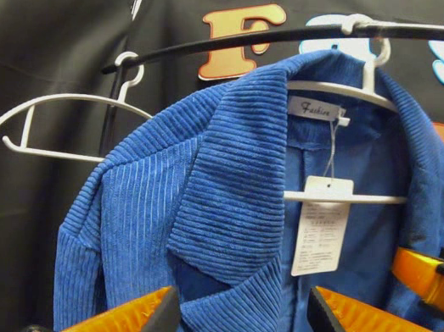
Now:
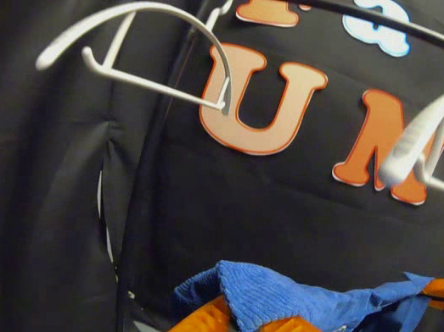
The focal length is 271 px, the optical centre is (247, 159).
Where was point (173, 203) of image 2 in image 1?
hidden
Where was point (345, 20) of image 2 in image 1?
[301, 51]
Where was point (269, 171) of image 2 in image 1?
hidden
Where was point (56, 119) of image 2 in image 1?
[63, 194]
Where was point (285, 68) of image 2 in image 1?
hidden
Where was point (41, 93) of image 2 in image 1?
[44, 173]
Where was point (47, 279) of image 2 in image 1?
out of view
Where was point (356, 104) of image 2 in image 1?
hidden
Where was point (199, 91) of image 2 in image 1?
hidden
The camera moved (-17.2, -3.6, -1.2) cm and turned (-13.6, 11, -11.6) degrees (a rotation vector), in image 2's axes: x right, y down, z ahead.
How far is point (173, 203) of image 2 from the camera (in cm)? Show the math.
Match in image 1: hidden, so can't triangulate
Depth by eye: about 78.5 cm
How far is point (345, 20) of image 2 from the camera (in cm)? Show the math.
Match in image 1: (301, 51)
Lens distortion: too large to triangulate
Depth by eye: about 65.1 cm
